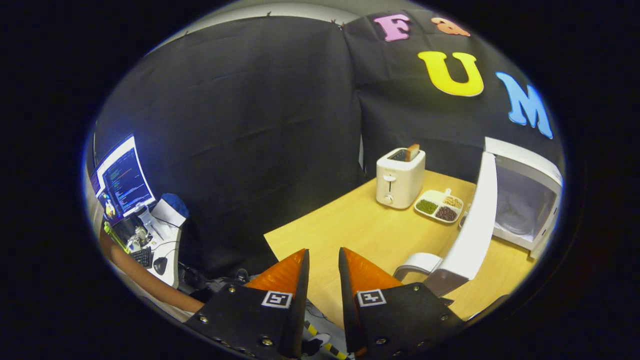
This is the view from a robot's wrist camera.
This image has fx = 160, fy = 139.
estimated 3D distance, point 440,231 to the handle located at 418,262 (mm) = 359
estimated 3D distance, the wooden table located at 350,225 to the white divided dish located at 436,193 (mm) = 352
estimated 3D distance, the white toaster located at 399,179 to point 242,231 (mm) = 836
estimated 3D distance, point 416,105 to point 352,80 (mm) = 443
estimated 3D distance, point 228,240 to point 322,67 (mm) = 1255
